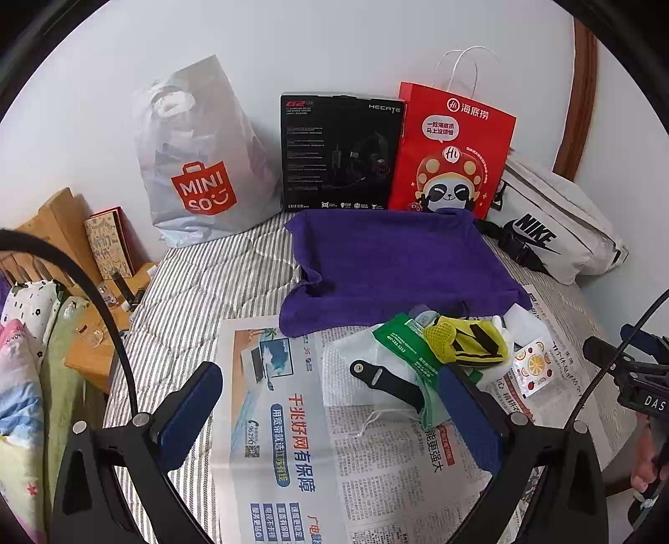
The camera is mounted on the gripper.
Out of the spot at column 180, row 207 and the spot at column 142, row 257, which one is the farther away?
The spot at column 142, row 257
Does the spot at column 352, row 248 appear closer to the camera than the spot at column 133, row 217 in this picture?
Yes
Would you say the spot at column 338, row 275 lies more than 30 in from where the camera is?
No
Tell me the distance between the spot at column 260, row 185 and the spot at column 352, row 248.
7.6 in
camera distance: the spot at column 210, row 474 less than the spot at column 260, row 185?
Yes
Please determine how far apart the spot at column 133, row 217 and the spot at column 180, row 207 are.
13.9 in
